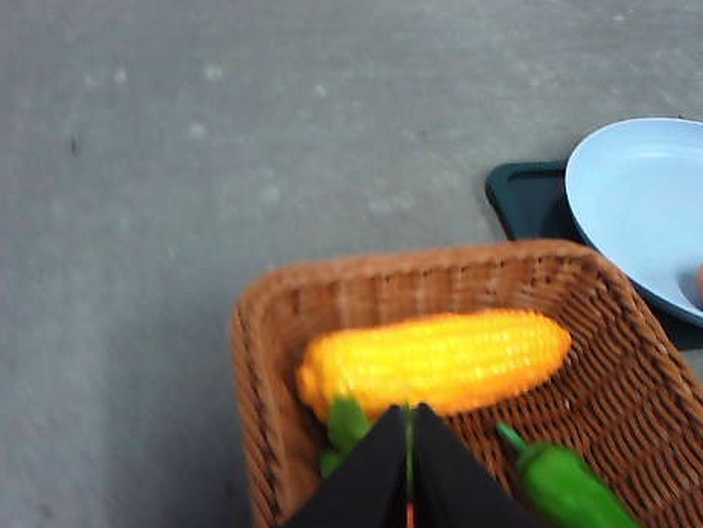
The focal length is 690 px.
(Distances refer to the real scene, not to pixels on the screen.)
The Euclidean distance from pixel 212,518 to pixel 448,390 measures 5 in.
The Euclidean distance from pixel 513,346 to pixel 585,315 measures 2 in.
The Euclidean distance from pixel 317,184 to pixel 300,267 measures 6 in.
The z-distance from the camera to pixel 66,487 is 13 in.
